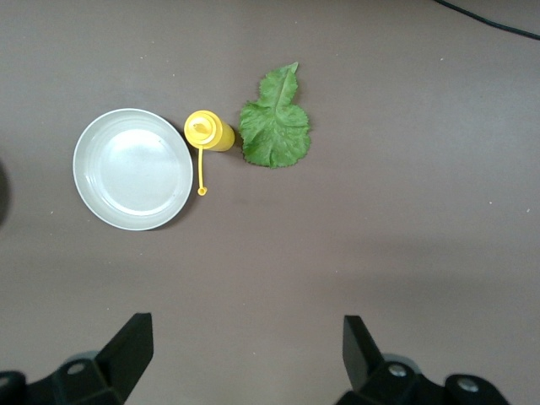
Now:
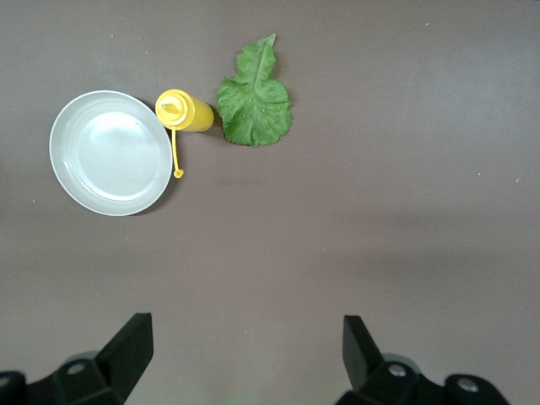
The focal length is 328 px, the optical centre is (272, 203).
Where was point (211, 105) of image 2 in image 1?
[232, 127]
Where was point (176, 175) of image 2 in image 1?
[200, 192]
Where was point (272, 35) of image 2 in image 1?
[295, 63]
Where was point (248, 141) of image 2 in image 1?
[267, 162]
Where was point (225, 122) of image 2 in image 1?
[246, 143]
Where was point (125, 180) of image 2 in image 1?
[144, 196]
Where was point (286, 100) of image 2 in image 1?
[306, 125]
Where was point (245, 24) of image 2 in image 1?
[270, 51]
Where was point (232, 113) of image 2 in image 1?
[253, 135]
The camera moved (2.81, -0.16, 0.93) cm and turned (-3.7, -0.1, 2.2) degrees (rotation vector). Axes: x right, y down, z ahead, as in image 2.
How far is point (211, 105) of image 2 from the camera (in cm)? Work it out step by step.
Match in image 1: (232, 127)
Lens distortion: small
Without the rotation = (232, 127) rotated by (3.7, 0.1, -2.2) degrees = (229, 106)
Parallax in x = 229 − 211 = 18 px
Pixels from centre = 229 − 272 = -43 px
Depth = (focal length × move right − pixels from centre × move ahead) ÷ parallax = (328 × 2.81 − (-43) × 0.93) ÷ 18 = (921.68 − (-39.99)) ÷ 18 = 961.67 ÷ 18 = 53.4 cm
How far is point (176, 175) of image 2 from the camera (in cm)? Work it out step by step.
Match in image 1: (200, 192)
Lens distortion: small
Without the rotation = (200, 192) rotated by (3.7, 0.1, -2.2) degrees = (200, 174)
Parallax in x = 200 − 176 = 24 px
Pixels from centre = 200 − 272 = -72 px
Depth = (focal length × move right − pixels from centre × move ahead) ÷ parallax = (328 × 2.81 − (-72) × 0.93) ÷ 24 = (921.68 − (-66.96)) ÷ 24 = 988.64 ÷ 24 = 41.2 cm
